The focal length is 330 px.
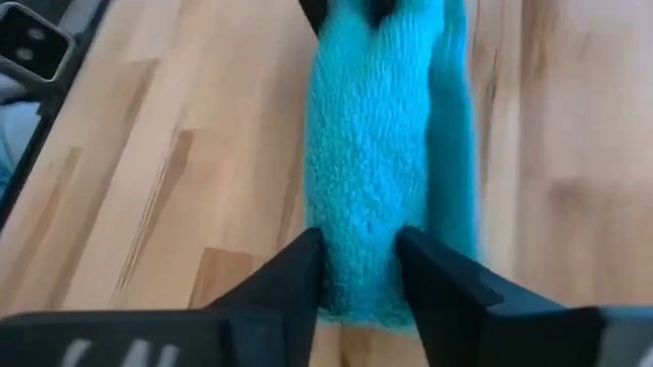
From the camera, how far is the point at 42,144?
0.250 m

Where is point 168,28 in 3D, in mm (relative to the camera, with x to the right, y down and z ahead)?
(-119, -115, 241)

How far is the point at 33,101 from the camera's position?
258 millimetres

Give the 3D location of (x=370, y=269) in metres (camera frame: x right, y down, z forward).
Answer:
(0.011, 0.024, 0.094)

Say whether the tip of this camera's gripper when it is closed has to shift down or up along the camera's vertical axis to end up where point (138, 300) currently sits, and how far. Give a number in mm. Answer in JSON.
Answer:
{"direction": "down", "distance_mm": 39}

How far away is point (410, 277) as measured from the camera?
94mm

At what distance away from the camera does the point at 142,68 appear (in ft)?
0.773

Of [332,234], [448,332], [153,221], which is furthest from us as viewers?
[153,221]

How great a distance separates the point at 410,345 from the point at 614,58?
127 millimetres

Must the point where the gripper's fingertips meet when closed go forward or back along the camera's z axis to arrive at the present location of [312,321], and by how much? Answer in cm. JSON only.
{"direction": "back", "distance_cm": 2.1}

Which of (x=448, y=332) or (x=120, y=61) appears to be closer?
(x=448, y=332)

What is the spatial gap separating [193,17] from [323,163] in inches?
7.68

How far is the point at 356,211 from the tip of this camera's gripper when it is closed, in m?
0.016

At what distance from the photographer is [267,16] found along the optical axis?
20.3cm

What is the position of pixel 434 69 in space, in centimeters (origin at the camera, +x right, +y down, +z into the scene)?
(3.7, -4.1, 11.9)

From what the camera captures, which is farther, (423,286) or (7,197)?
(7,197)

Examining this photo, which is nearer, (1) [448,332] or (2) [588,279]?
(1) [448,332]

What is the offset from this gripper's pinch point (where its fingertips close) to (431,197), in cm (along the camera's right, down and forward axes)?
(2.2, -1.4, -0.2)

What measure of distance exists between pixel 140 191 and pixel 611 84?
227mm

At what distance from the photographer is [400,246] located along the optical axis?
0.332 feet

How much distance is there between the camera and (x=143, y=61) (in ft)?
0.781

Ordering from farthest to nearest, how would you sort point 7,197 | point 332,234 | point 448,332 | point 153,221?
point 7,197
point 153,221
point 332,234
point 448,332

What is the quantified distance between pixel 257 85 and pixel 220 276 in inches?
4.09

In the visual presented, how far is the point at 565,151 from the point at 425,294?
0.255 feet

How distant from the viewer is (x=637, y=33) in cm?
12.1

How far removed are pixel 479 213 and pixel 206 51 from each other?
190mm

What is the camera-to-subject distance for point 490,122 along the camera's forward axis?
0.425ft
